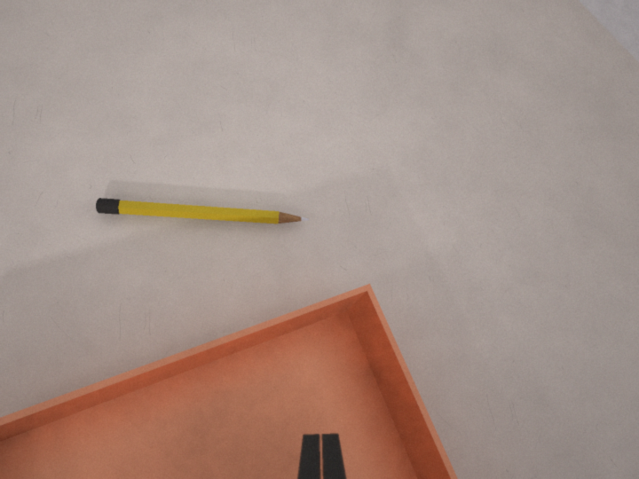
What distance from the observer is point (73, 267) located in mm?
291

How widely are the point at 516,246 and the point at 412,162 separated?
0.11 m

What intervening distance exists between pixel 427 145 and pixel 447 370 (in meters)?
0.19

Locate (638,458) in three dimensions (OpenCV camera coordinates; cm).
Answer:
(22.6, 15.5, 31.2)

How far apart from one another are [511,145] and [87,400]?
0.38m

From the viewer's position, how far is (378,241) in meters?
0.34

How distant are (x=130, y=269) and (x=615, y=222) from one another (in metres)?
0.40

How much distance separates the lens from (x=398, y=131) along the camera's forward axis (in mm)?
385

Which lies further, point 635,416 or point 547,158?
point 547,158

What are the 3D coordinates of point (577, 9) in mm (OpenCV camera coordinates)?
(292, -261, 500)

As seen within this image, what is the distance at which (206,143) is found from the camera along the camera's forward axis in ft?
1.13

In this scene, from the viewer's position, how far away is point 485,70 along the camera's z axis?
0.43 m

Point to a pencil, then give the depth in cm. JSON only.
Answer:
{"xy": [193, 211], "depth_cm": 31.1}

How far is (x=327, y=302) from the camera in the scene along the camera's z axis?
0.841 ft

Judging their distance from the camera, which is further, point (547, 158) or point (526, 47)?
point (526, 47)

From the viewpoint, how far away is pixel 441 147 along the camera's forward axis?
38.7cm

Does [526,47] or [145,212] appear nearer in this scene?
[145,212]

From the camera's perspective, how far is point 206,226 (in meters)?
0.32
